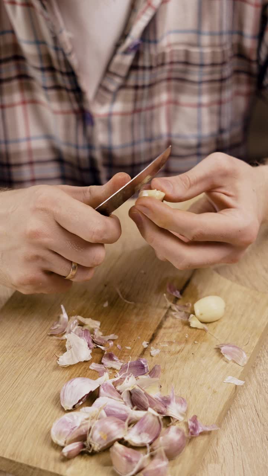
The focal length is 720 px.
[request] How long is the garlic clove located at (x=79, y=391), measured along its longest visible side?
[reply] 32 mm.
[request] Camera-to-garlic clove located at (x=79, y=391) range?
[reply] 421 mm.
